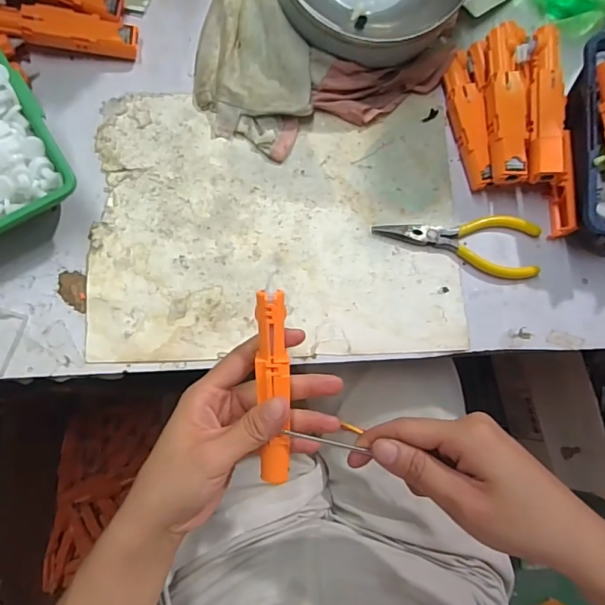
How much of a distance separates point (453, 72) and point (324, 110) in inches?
4.18

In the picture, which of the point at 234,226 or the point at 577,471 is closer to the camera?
the point at 234,226

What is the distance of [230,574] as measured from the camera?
0.38 m

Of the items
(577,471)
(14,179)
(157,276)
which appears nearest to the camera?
(14,179)

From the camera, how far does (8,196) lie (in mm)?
291

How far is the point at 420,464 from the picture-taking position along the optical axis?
260 millimetres

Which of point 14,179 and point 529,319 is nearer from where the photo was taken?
point 14,179

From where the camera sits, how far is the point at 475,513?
24.2 centimetres

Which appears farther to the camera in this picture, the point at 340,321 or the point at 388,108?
the point at 388,108

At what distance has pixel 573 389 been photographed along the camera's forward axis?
0.76m

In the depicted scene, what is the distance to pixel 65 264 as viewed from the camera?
331 millimetres

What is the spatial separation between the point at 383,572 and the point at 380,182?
306mm

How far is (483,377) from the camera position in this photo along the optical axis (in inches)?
44.20

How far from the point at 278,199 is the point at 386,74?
0.13m

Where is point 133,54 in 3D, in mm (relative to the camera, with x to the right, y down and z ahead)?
(-131, -191, 359)

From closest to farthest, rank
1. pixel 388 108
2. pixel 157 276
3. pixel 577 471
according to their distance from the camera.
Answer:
pixel 157 276, pixel 388 108, pixel 577 471

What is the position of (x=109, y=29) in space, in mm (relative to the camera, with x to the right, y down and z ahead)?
(-145, -204, 348)

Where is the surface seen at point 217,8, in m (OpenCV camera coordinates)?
(-0.068, -0.231, 0.371)

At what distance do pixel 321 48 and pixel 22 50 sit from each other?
229 mm

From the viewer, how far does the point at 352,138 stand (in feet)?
1.24

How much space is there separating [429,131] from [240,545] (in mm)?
377

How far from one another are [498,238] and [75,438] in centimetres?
80.1

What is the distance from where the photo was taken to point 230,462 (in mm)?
263
